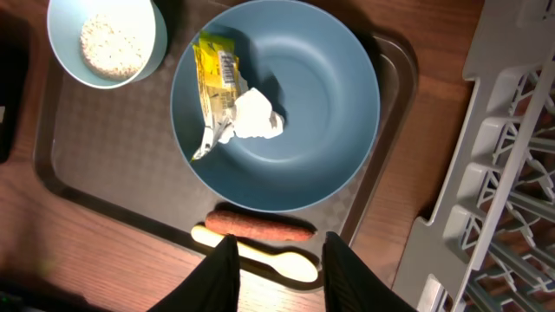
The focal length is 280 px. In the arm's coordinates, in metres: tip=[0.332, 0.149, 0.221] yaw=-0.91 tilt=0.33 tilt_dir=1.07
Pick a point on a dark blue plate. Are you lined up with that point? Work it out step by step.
Dark blue plate: at (305, 63)
Going straight down, the gripper lands at: (302, 160)
Offset right in the image ≈ 0.001 m
Offset up in the image ≈ 0.104 m
Image right, in the arm's axes = (cos(yaw), sin(yaw)) = (cos(-0.91), sin(-0.91)) = (0.614, -0.790)
Image up, in the arm's axes = (-sin(yaw), cos(yaw)) = (0.790, 0.614)
Move = offset right × image right + offset up × image up = 0.001 × (0.614, -0.790) + 0.104 × (0.790, 0.614) = (0.083, 0.063) m
Goal = tip + move = (0.332, 0.149) + (0.083, 0.063) = (0.415, 0.212) m
Length of the move = √(0.083² + 0.063²) = 0.104 m
Lined up (within 0.02 m)? 0.104 ≥ 0.02, so no
